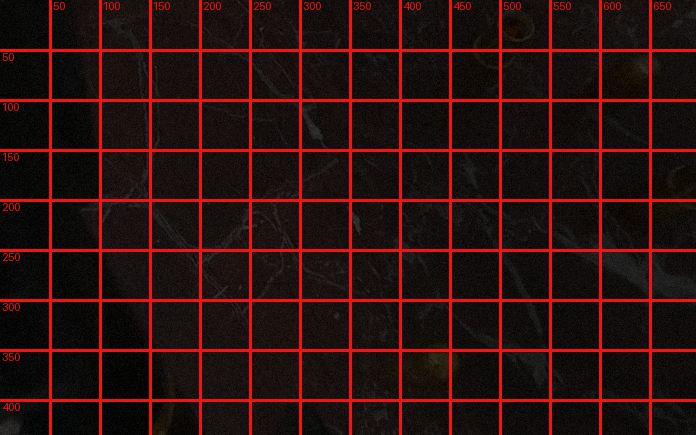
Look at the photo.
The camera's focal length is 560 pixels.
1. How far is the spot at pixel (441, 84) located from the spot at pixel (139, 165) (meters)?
0.179 meters.
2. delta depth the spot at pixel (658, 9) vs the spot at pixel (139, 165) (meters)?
0.086 meters.
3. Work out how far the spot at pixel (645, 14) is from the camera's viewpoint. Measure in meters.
0.384 meters.
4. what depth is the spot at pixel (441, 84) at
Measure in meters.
0.348 meters.
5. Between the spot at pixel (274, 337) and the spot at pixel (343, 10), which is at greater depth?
The spot at pixel (343, 10).
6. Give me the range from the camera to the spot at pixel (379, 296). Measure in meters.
0.314 meters.
